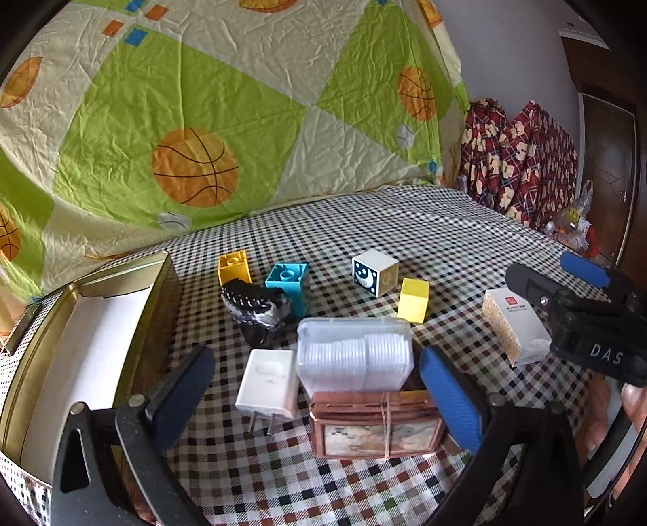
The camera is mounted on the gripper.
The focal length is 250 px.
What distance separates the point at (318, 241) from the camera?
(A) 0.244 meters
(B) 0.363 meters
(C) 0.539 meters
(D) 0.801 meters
(B)
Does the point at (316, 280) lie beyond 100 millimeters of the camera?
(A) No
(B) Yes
(B)
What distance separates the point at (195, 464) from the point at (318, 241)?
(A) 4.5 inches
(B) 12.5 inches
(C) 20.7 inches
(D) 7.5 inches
(B)
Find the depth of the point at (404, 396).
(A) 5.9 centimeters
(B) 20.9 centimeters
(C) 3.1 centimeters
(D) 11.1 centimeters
(D)
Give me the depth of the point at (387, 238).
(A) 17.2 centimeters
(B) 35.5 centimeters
(B)
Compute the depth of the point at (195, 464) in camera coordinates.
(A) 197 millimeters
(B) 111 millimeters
(B)
